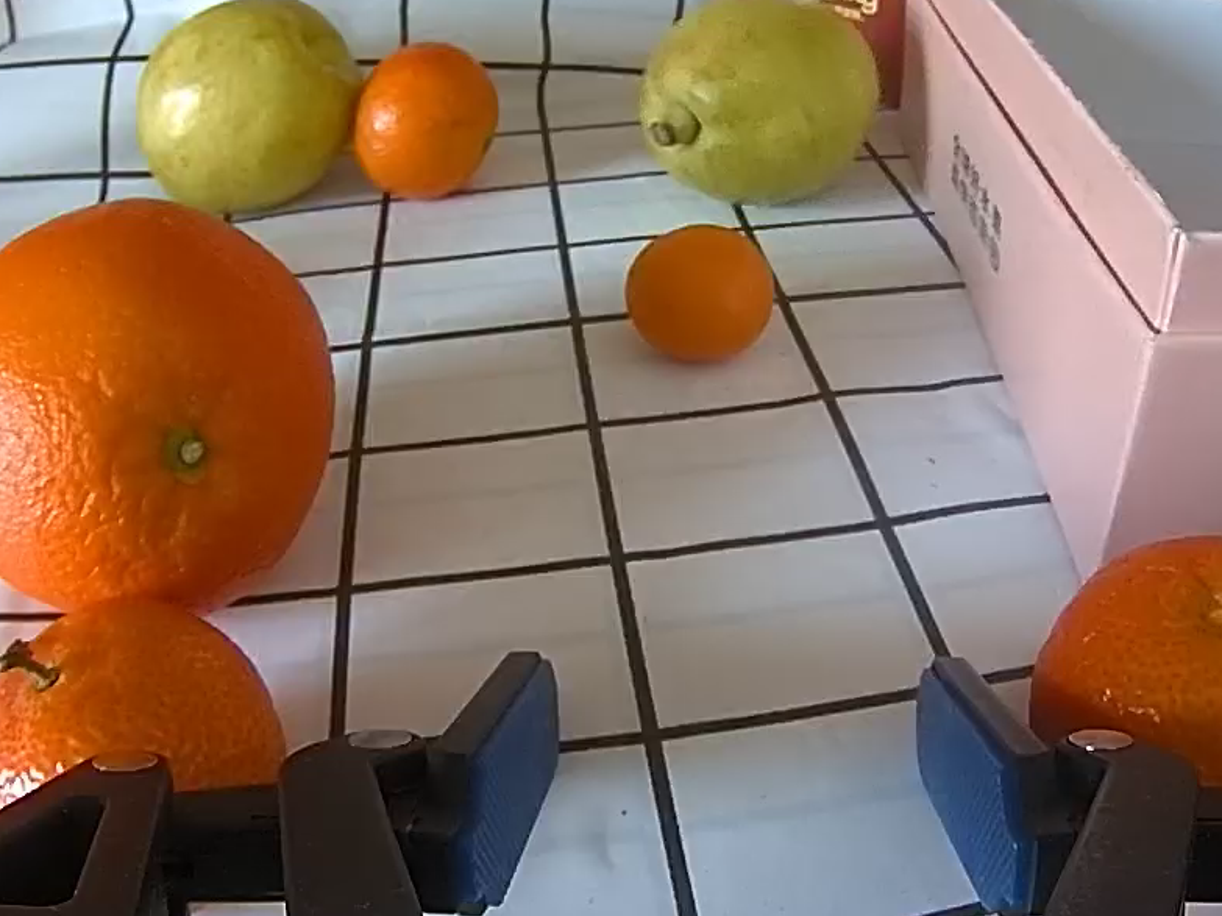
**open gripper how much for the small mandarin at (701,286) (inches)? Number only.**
1.2

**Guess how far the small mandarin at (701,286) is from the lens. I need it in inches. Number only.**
9.2

